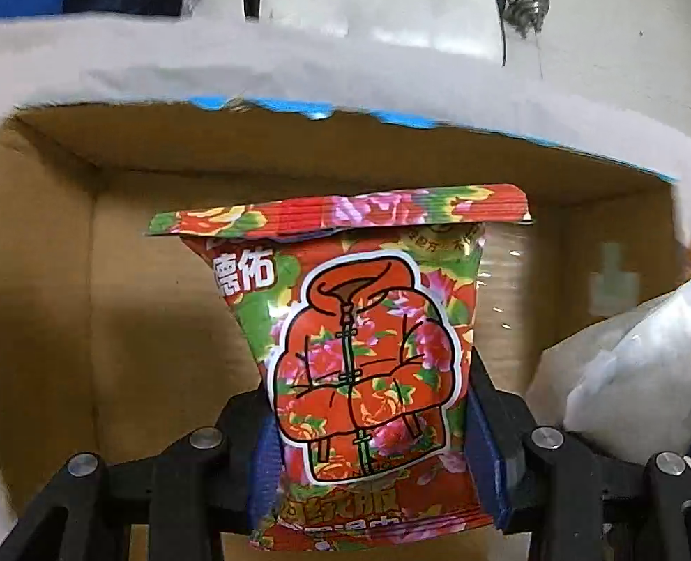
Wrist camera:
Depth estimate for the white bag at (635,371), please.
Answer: Approximately 9.3 cm.
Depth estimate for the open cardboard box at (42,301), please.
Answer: Approximately 17.1 cm.
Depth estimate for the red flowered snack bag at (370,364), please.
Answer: Approximately 9.4 cm.
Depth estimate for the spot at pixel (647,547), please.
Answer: Approximately 5.1 cm.
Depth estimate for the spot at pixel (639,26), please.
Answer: Approximately 121.2 cm.
